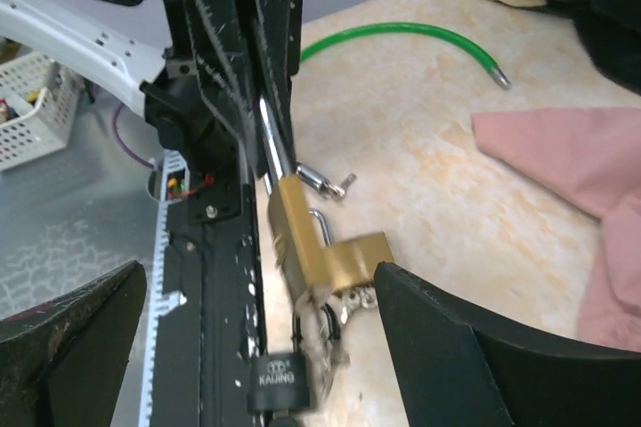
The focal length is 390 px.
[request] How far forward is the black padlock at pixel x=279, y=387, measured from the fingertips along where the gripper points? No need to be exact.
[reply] 2cm.
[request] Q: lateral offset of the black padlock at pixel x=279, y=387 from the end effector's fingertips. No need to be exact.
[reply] Right by 1cm.
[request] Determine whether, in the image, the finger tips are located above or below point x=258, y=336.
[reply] Above.
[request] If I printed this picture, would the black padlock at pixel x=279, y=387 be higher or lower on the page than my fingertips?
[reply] Lower.
